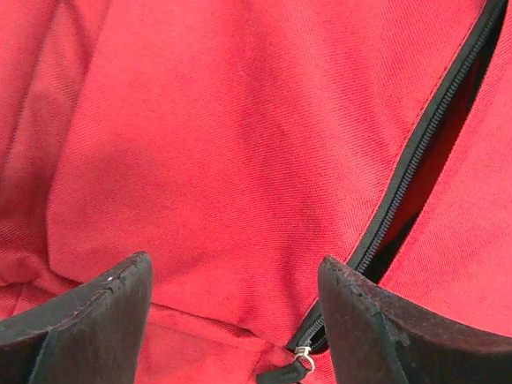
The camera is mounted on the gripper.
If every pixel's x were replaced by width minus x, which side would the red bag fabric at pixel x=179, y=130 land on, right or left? right
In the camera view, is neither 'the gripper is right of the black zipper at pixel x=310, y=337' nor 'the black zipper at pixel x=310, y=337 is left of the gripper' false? no
